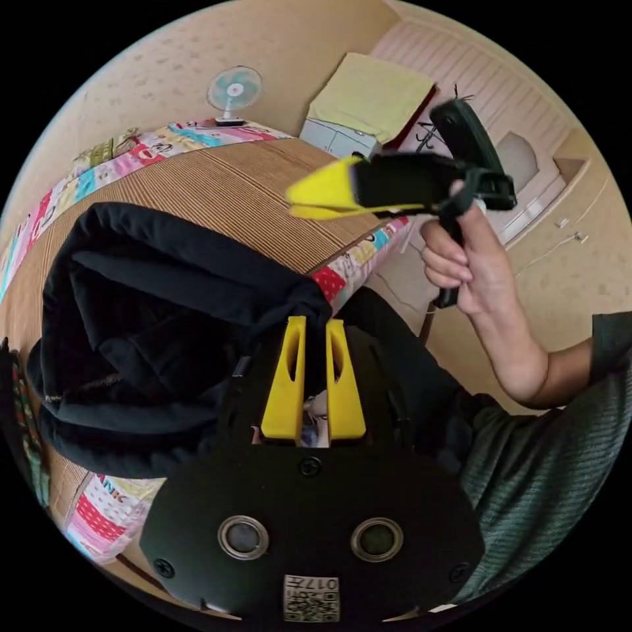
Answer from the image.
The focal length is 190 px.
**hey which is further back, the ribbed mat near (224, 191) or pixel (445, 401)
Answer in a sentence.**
Comparing the ribbed mat near (224, 191) with pixel (445, 401), the object at greater depth is the ribbed mat near (224, 191).

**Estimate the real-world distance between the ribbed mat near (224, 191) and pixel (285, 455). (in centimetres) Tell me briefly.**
Straight-line distance, the ribbed mat near (224, 191) to pixel (285, 455): 60.0 centimetres.

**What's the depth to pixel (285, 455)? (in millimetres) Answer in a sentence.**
Pixel (285, 455) is at a depth of 48 millimetres.

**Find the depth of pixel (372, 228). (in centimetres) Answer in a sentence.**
The depth of pixel (372, 228) is 54.7 centimetres.

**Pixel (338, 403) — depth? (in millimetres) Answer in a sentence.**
In this image, the depth of pixel (338, 403) is roughly 72 millimetres.

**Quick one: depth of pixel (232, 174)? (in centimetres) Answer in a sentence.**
The estimated depth of pixel (232, 174) from the camera is 45.8 centimetres.

